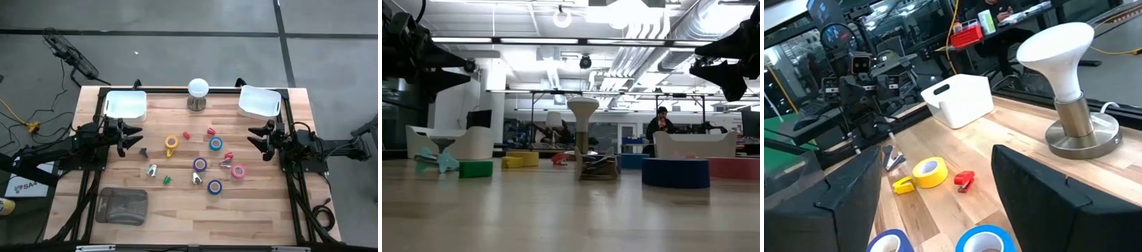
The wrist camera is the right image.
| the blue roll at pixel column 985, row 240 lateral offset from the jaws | Right by 6.5 centimeters. |
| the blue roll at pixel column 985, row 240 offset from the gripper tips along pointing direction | 11.3 centimeters. |
